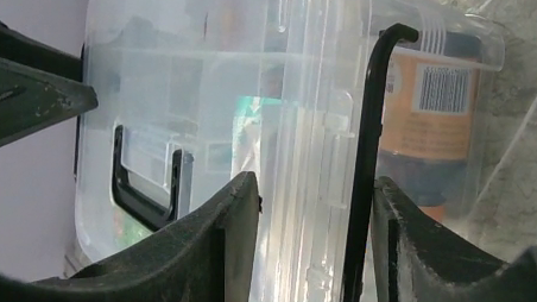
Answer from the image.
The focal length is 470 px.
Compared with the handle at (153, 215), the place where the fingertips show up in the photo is higher.
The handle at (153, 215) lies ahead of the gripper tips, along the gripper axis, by 2 cm.
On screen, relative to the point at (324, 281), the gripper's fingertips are higher.
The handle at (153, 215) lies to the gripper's left.
